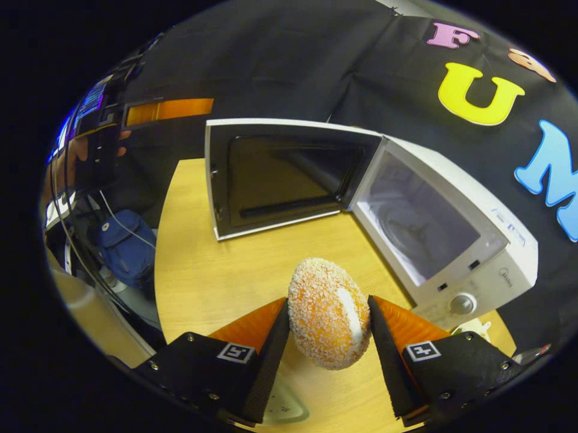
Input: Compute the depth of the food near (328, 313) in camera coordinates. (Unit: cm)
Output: About 10.6 cm.
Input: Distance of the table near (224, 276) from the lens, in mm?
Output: Somewhere near 314 mm.
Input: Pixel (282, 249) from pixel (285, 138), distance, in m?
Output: They're about 0.237 m apart.
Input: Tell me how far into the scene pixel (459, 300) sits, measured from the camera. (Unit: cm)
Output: The depth is 17.4 cm.
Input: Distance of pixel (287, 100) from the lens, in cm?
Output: Pixel (287, 100) sits about 92.5 cm away.
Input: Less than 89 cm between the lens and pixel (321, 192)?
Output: Yes
